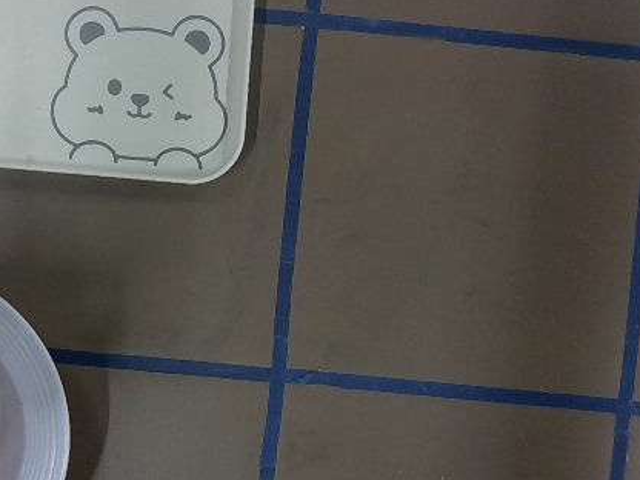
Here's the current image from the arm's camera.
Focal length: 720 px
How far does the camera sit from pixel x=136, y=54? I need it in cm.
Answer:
47.2 cm.
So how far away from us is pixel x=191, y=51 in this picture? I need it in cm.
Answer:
47.5 cm.
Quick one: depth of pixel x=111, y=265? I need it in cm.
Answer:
47.2 cm.
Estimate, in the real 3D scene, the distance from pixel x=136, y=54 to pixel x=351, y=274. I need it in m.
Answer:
0.205 m.
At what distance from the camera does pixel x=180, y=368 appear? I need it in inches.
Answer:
18.8 in.
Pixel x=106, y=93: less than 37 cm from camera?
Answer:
No.
